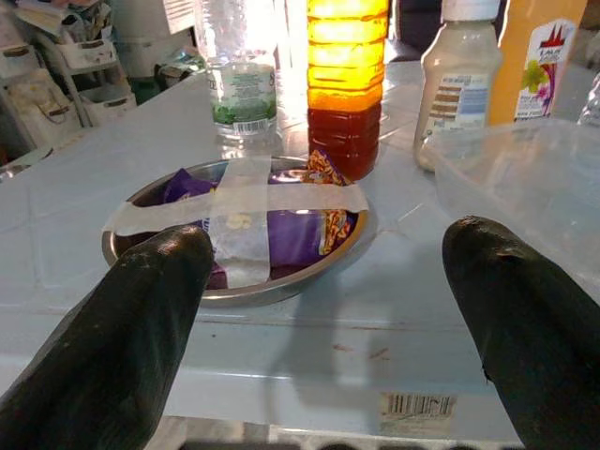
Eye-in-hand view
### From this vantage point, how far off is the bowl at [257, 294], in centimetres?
18.5 centimetres

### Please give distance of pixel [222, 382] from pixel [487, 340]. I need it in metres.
0.140 metres

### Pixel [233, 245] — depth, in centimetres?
21.7 centimetres

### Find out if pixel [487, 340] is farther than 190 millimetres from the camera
no

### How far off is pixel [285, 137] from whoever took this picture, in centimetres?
47.3 centimetres

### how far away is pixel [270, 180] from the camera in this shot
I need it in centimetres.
27.3 centimetres

